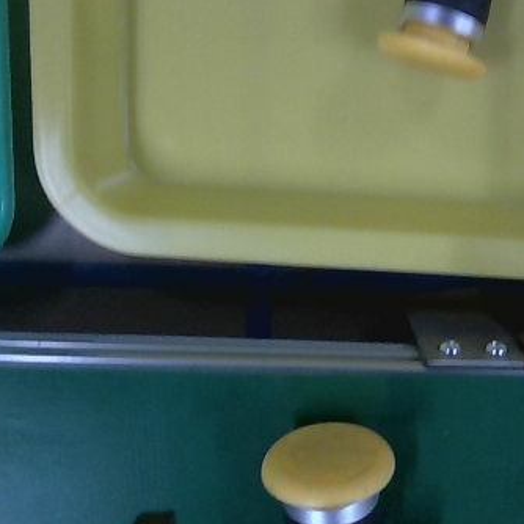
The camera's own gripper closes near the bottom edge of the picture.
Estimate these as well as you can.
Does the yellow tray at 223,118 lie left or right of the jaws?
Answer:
For the yellow tray at 223,118, it's left.
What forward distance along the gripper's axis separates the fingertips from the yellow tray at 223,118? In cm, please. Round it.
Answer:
Close to 13 centimetres.
